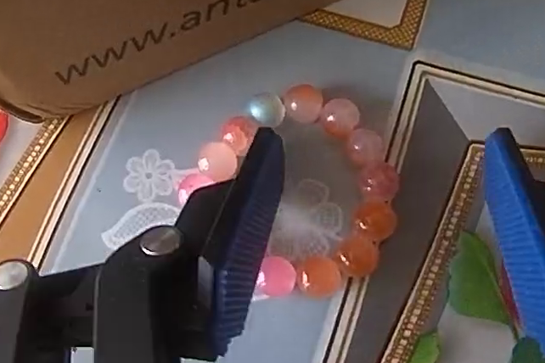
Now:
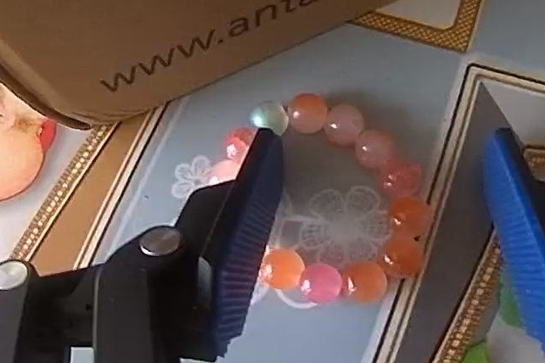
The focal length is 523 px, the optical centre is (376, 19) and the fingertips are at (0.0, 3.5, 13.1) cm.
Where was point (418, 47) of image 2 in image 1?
[365, 45]
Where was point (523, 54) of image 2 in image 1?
[468, 53]
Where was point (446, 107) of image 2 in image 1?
[393, 103]
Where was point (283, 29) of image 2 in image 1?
[233, 24]
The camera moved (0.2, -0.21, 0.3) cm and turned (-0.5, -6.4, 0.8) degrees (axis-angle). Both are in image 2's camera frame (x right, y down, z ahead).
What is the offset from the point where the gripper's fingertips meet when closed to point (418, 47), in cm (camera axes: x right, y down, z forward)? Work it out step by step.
In image 1: (365, 45)
Lens distortion: small
Corrected for the turn = (365, 45) rotated by (0.5, 6.4, -0.8) degrees = (424, 40)
Disparity in y = 40 - 47 = -7 px, too small to triangulate
Depth by eye: about 14.9 cm
Right of the camera = (x - centre x) * depth / focal length = (418 - 376) * 14.9 / 523 = 1.2 cm
Down from the camera = (y - centre y) * depth / focal length = (47 - 19) * 14.9 / 523 = 0.8 cm
From the fingertips = (right, down, depth) - fingertips = (1.2, 0.8, 14.9) - (0.0, 3.5, 13.1) = (1.2, -2.7, 1.8) cm
Between the fingers? no
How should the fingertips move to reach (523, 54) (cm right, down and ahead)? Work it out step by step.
In image 1: (468, 53)
Lens distortion: small
Corrected for the turn = (468, 53) rotated by (0.5, 6.4, -0.8) degrees = (530, 48)
Disparity in x = 530 - 523 = 7 px, too small to triangulate
Depth by eye: about 14.8 cm
Right of the camera = (x - centre x) * depth / focal length = (523 - 376) * 14.8 / 523 = 4.2 cm
Down from the camera = (y - centre y) * depth / focal length = (54 - 19) * 14.8 / 523 = 1.0 cm
From the fingertips = (right, down, depth) - fingertips = (4.2, 1.0, 14.8) - (0.0, 3.5, 13.1) = (4.2, -2.5, 1.7) cm
Between the fingers? no
